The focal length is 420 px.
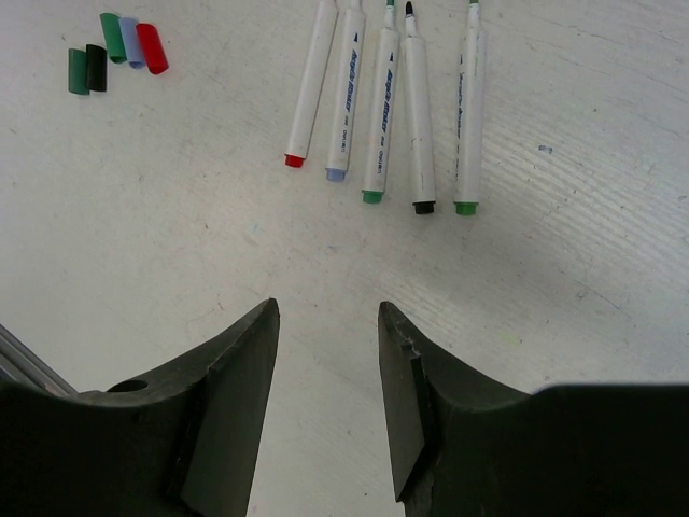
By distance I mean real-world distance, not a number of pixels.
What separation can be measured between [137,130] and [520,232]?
0.27 meters

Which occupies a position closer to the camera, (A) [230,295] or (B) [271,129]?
(B) [271,129]

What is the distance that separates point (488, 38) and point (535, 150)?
0.206 feet

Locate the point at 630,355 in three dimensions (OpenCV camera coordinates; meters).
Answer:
(0.146, 0.046, 0.213)

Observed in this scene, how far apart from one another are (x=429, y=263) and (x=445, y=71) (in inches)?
4.12

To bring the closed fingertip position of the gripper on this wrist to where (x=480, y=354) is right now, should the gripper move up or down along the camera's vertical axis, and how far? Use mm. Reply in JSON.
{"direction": "down", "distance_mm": 35}

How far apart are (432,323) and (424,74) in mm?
138

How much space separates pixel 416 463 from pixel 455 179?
7.17 inches

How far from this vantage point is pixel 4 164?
361 millimetres

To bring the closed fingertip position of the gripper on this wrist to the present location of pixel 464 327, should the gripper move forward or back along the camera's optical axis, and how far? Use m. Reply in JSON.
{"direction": "forward", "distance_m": 0.091}

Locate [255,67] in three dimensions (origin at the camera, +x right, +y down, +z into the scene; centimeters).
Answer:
(-5.6, -12.5, 26.5)

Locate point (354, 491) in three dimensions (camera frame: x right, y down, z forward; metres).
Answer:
(0.007, 0.152, 0.282)

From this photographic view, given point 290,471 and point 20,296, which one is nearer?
point 290,471

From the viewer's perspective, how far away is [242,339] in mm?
105

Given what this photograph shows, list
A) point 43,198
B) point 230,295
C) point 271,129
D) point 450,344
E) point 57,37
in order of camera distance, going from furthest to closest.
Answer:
point 43,198, point 57,37, point 230,295, point 271,129, point 450,344

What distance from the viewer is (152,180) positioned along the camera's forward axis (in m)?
0.31

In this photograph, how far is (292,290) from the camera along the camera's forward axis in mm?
277

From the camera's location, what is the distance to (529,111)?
21.4 centimetres

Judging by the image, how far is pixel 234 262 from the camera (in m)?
0.29

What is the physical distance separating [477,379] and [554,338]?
0.549 ft

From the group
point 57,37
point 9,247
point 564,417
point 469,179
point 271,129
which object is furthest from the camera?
point 9,247

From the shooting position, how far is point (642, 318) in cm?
20.9

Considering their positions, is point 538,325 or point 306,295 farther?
point 306,295

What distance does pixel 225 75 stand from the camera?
27.3cm

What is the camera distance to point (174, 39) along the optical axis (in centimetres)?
28.3

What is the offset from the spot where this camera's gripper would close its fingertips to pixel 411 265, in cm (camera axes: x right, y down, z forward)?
(4.5, -1.6, 9.7)

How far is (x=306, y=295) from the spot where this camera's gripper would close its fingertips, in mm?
126
